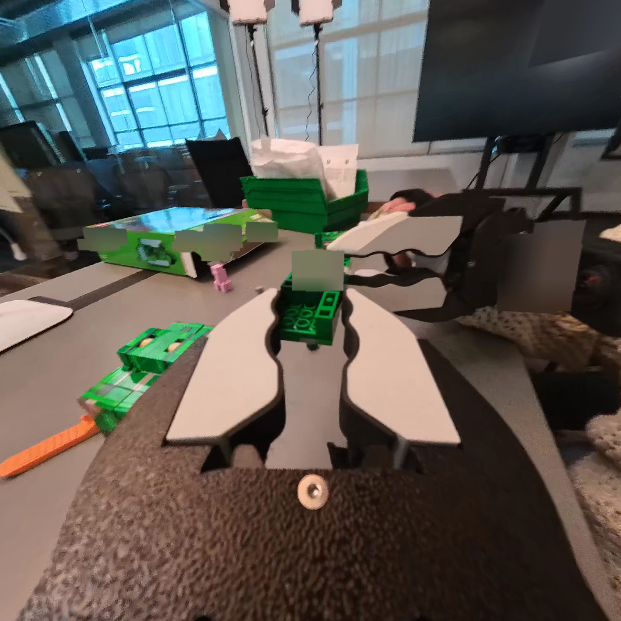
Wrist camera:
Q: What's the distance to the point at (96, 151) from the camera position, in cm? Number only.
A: 421.0
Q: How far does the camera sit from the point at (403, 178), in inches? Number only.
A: 47.8
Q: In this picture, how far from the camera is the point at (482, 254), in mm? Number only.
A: 186
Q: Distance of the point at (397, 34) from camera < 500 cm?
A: yep
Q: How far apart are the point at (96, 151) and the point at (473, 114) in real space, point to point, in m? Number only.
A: 5.311
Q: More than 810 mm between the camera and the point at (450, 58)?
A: yep
